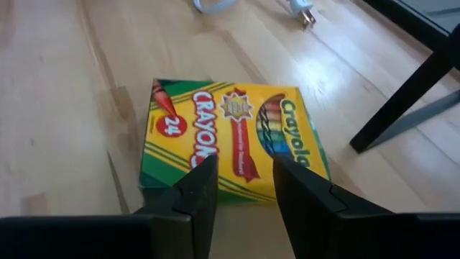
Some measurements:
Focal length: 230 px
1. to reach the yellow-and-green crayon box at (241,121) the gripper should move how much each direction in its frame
0.1 inches to the left, 0.5 inches up and 1.2 inches forward, gripper frame.
